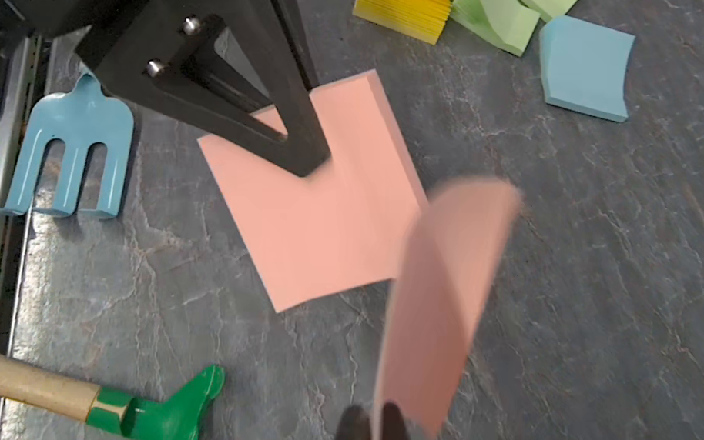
From the lens, the spot at [363, 122] is about 7 inches away.
The Euclidean distance from the spot at [346, 373] to the spot at [660, 138] measures 14 inches.
Comparing the spot at [274, 1] and the spot at [660, 72], the more distant object is the spot at [660, 72].
